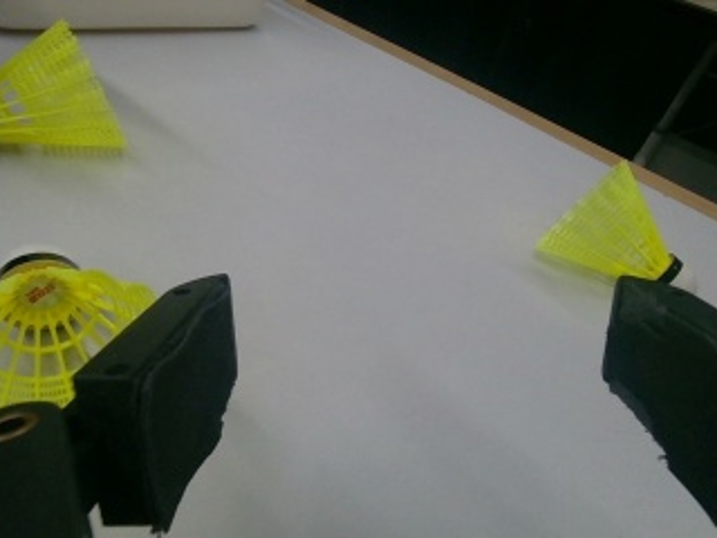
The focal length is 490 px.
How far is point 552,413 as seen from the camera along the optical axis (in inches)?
7.63

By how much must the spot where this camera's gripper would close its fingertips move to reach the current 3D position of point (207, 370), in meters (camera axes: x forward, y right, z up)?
(-0.029, -0.039, -0.011)

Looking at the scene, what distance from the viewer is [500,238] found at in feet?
0.94

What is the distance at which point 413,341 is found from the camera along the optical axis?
0.684 feet

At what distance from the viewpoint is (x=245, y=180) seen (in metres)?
0.28

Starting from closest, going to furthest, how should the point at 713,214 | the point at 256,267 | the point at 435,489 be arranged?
the point at 435,489 → the point at 256,267 → the point at 713,214

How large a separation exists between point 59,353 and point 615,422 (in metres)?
0.21

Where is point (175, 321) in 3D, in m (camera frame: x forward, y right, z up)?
(0.077, -0.029, -0.008)

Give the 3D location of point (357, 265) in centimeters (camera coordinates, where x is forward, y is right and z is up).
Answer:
(23.9, 0.0, 0.2)

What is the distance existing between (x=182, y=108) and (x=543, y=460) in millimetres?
294

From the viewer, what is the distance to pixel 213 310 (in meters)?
0.09

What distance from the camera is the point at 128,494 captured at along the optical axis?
0.07 m

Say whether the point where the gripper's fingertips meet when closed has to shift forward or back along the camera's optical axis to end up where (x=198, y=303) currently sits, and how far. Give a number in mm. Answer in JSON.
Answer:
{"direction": "back", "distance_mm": 28}

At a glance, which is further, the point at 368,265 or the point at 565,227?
the point at 565,227

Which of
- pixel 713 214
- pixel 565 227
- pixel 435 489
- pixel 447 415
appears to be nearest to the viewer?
pixel 435 489

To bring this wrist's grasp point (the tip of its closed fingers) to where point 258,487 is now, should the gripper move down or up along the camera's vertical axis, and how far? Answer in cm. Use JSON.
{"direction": "down", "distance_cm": 6.0}

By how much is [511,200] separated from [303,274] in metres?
0.17

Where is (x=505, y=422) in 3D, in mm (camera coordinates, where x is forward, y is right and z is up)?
(186, 57, -59)

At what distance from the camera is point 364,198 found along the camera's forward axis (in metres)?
0.29

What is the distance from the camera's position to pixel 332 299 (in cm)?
21.8

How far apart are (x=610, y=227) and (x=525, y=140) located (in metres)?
0.19

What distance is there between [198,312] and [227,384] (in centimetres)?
1.8

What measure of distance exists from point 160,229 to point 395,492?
155mm

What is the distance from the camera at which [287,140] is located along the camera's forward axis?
32.1 cm

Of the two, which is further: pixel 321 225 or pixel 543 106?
pixel 543 106

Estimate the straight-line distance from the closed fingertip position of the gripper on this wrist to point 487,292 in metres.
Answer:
0.14
